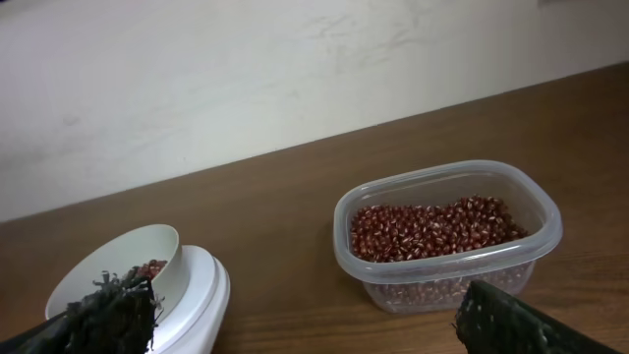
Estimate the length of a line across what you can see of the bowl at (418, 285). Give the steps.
Actual size: about 15.7 cm
Edges: (338, 262), (559, 210)
Size in the image = sqrt((559 - 338)^2 + (262 - 210)^2) = 227 px
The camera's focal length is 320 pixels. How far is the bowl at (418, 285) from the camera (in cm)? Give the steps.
Distance = focal length * actual size / size in the image = 320 * 15.7 / 227 = 22.1 cm
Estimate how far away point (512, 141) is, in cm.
43.8
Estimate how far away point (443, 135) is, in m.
0.508
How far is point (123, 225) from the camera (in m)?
0.567
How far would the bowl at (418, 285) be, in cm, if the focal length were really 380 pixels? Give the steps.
Distance = focal length * actual size / size in the image = 380 * 15.7 / 227 = 26.3 cm
